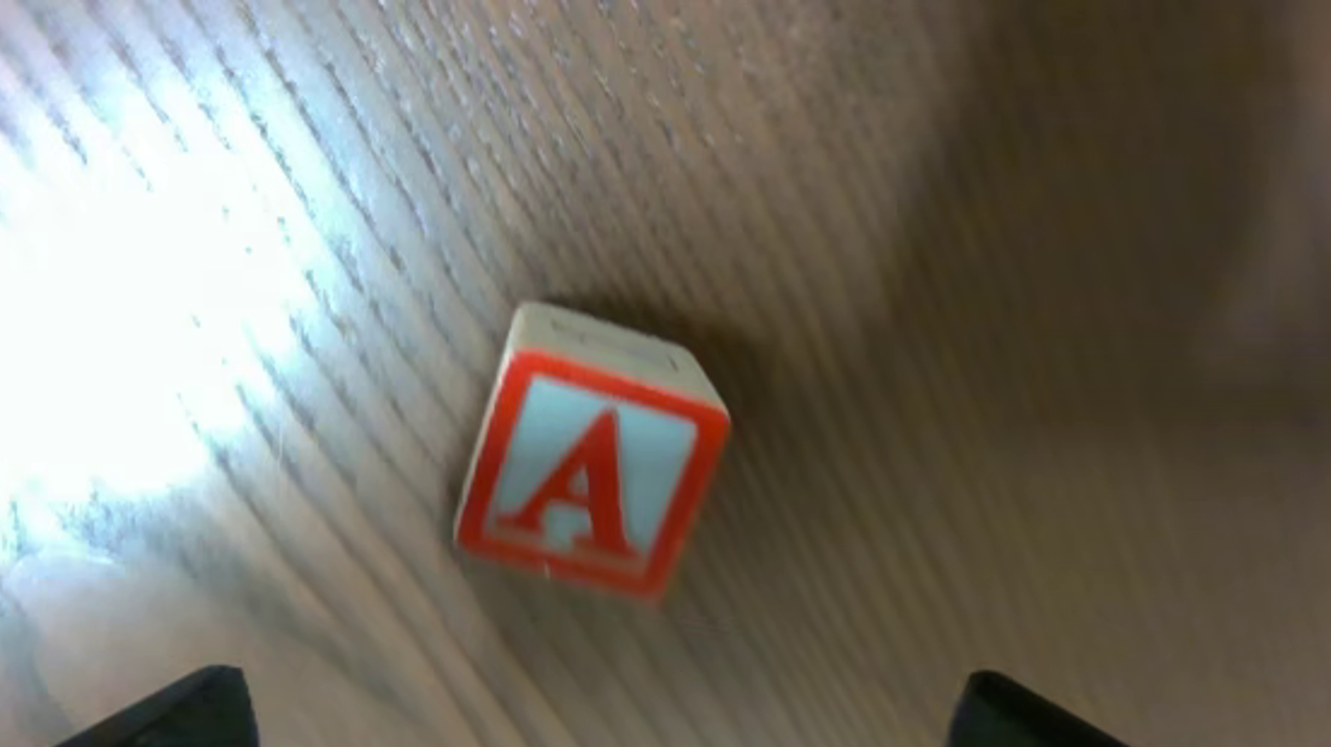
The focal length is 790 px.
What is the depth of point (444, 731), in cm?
15.4
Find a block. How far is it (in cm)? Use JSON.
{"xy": [606, 413], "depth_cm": 10.1}
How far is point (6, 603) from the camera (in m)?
0.139
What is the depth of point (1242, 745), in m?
0.166
